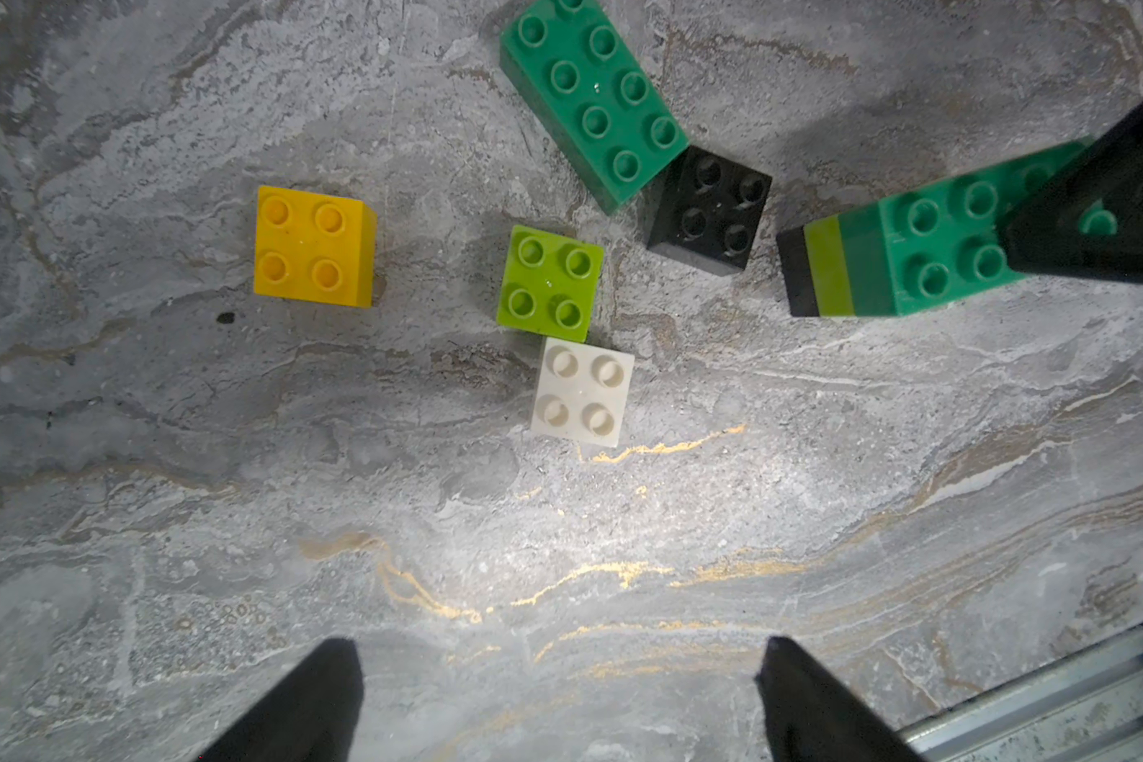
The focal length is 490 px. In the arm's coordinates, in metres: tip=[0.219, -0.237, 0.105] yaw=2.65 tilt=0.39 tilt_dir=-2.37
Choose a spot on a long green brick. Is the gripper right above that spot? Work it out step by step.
Long green brick: at (591, 90)
Where the gripper would land: (531, 509)
Offset right in the picture: about 0.019 m
Offset up in the picture: about 0.137 m
Picture right, in the arm's axes = (cos(yaw), sin(yaw)) = (cos(2.65), sin(2.65)) = (-0.882, 0.472)
Picture up, in the arm's axes = (-sin(yaw), cos(yaw)) = (-0.472, -0.882)
Move = offset right * picture right + offset up * picture up = 0.019 * (-0.882, 0.472) + 0.137 * (-0.472, -0.882) = (-0.081, -0.112) m
New position = tip + move = (0.219, -0.237) + (-0.081, -0.112) = (0.138, -0.349) m
Distance to move = sqrt((-0.081)^2 + (-0.112)^2) = 0.138 m
Lined up (within 0.02 m)? 0.138 >= 0.02, so no
